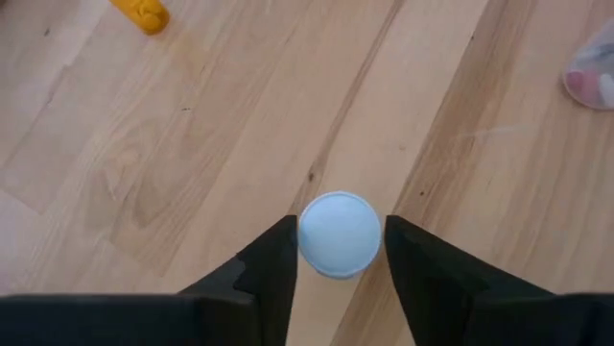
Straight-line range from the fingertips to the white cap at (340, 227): 1.0 cm.
